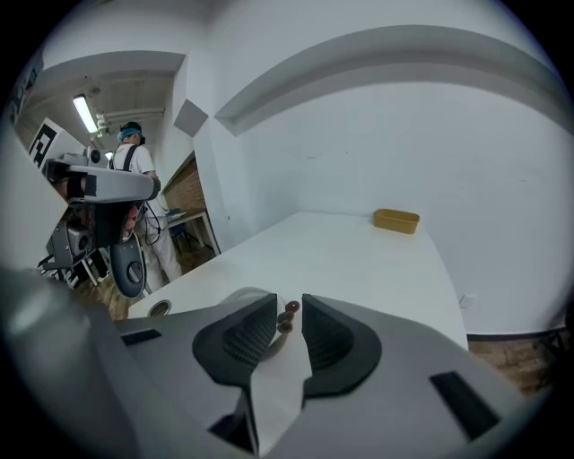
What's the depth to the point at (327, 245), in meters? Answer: around 0.410 meters
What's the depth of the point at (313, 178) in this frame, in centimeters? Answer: around 67.4 centimeters
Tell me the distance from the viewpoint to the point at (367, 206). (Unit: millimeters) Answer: around 562 millimeters
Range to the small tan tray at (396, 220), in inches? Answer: around 15.7 inches
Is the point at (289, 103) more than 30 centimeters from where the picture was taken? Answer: yes
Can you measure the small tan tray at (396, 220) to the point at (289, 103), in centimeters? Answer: around 76.7 centimeters
